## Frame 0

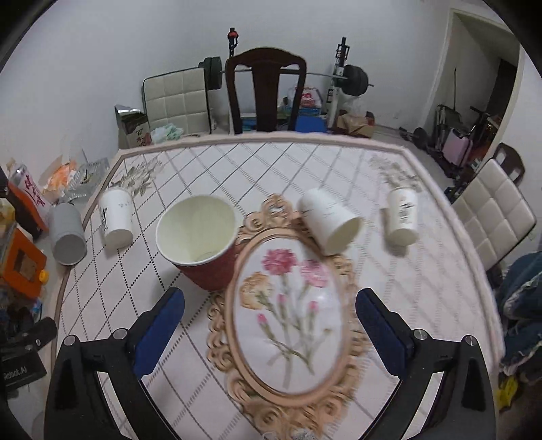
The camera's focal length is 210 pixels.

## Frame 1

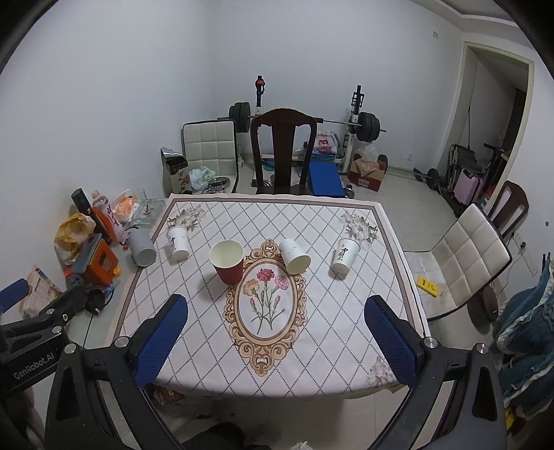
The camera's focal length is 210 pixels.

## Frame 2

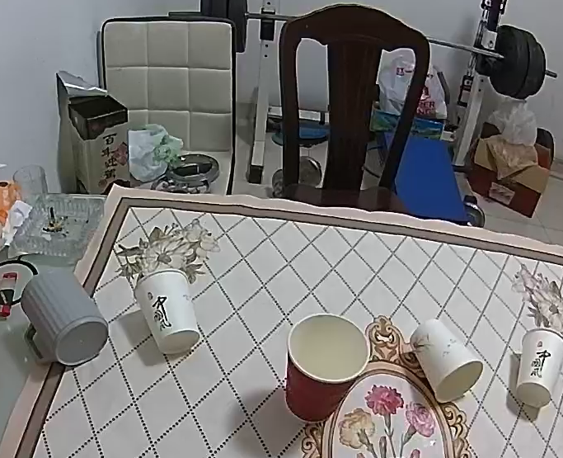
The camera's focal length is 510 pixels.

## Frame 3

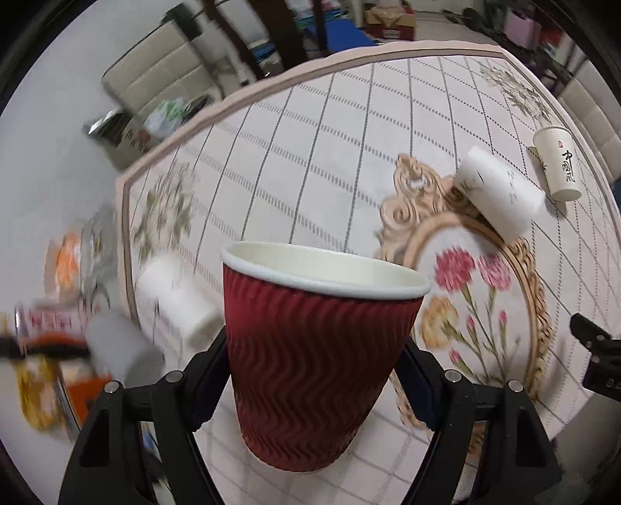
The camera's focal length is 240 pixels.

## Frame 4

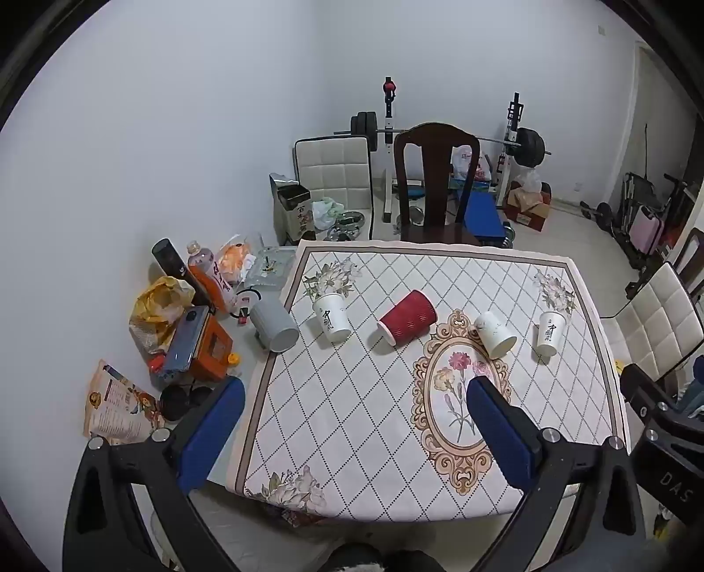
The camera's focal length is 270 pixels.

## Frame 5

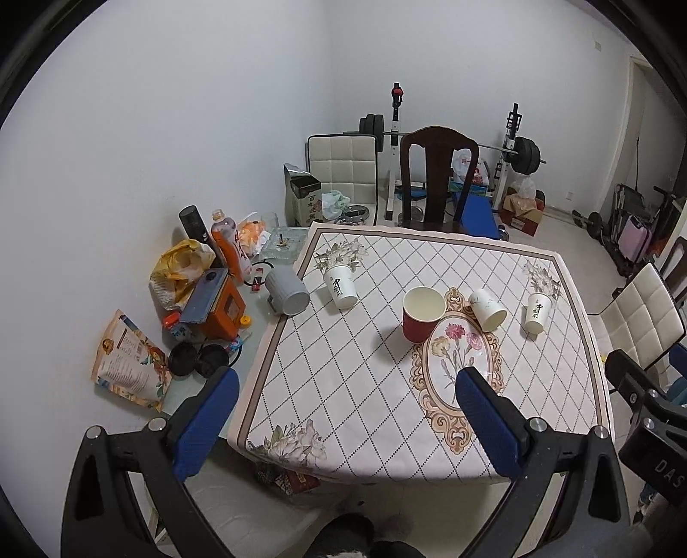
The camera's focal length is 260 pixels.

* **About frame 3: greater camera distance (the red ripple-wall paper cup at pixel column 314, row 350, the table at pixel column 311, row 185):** The table.
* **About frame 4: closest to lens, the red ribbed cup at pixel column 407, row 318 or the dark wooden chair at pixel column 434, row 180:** The red ribbed cup.
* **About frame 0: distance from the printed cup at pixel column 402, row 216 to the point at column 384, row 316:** 27 centimetres.
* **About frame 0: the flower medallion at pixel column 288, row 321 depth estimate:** 24 centimetres.
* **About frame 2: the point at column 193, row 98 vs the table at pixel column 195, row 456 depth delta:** 98 centimetres.
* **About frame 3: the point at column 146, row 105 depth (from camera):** 68 centimetres.
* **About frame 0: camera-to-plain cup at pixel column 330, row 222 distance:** 26 centimetres.
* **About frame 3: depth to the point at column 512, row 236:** 16 centimetres.
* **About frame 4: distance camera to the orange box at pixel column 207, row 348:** 49 centimetres.
